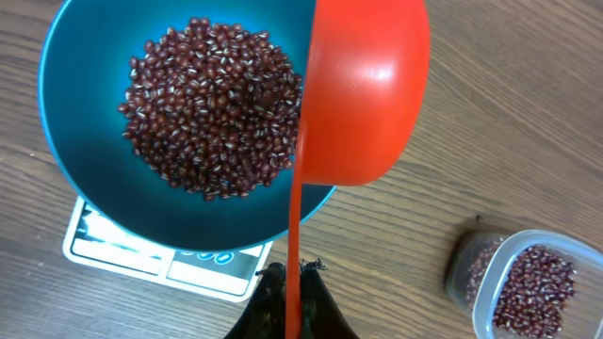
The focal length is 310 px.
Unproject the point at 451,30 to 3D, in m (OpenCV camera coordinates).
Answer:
(0.156, -0.140, 0.308)

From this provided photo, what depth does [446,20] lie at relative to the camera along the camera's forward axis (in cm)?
30.6

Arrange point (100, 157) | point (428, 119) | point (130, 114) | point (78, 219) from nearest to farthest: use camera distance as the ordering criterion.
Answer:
point (100, 157) → point (130, 114) → point (78, 219) → point (428, 119)

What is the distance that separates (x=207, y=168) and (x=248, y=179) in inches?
1.17

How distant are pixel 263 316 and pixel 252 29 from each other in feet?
0.657

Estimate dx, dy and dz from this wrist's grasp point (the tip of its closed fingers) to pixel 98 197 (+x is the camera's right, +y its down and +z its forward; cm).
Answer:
(-10.6, -1.9, 6.6)

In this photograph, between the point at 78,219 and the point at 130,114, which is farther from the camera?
the point at 78,219

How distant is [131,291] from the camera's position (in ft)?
0.848

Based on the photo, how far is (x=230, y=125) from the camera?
8.62 inches

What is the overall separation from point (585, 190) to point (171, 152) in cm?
45.8

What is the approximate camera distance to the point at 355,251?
302 millimetres

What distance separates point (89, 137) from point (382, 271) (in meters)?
0.275

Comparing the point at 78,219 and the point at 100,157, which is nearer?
the point at 100,157

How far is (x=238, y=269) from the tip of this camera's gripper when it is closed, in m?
0.180

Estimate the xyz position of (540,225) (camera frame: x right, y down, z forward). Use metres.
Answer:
(0.280, 0.067, 0.351)

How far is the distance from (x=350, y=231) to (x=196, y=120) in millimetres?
177

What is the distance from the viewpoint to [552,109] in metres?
0.343

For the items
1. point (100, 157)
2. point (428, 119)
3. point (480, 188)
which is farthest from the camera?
point (480, 188)

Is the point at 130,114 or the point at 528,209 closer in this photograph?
the point at 130,114

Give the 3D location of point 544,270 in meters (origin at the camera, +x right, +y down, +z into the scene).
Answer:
(0.256, 0.107, 0.316)

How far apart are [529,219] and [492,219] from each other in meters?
0.052

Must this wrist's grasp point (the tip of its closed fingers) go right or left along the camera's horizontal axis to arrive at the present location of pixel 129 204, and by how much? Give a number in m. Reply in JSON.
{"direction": "left", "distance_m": 0.097}

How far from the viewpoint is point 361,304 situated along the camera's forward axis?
30.8 cm

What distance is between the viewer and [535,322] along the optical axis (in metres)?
0.318

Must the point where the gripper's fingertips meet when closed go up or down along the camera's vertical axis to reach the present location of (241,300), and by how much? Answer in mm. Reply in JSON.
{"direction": "down", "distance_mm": 81}

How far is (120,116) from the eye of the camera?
200 millimetres

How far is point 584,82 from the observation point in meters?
0.350
